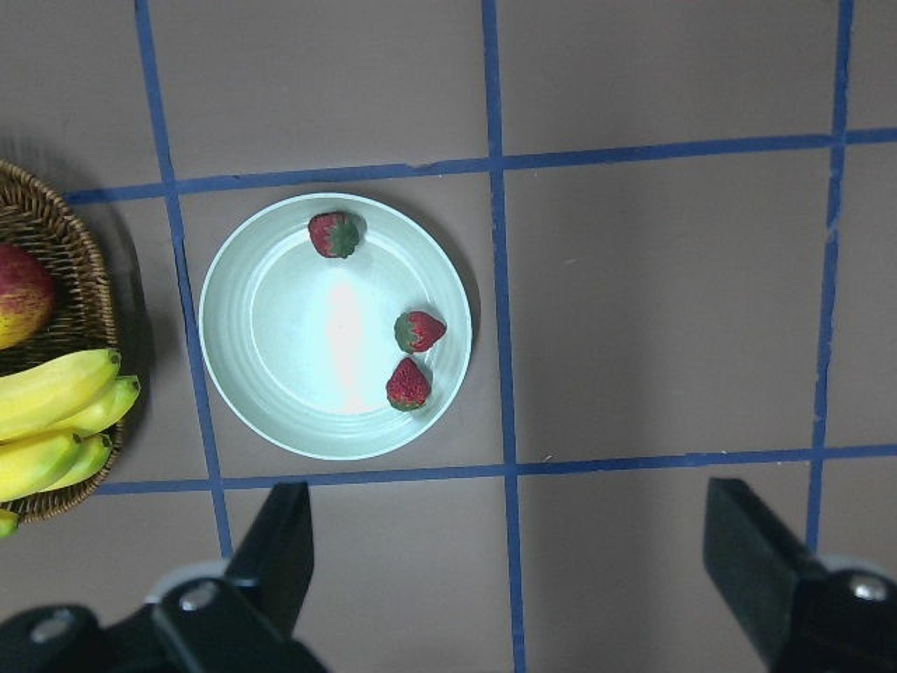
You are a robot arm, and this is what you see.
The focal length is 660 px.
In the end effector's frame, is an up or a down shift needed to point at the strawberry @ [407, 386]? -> down
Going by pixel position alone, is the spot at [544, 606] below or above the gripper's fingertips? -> below
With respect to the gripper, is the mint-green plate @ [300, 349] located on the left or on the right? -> left
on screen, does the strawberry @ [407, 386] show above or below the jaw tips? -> above
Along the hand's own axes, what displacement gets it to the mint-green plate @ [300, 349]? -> left: 13.9 cm; down: 4.2 cm; forward: 33.0 cm
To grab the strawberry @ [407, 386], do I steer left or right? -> left
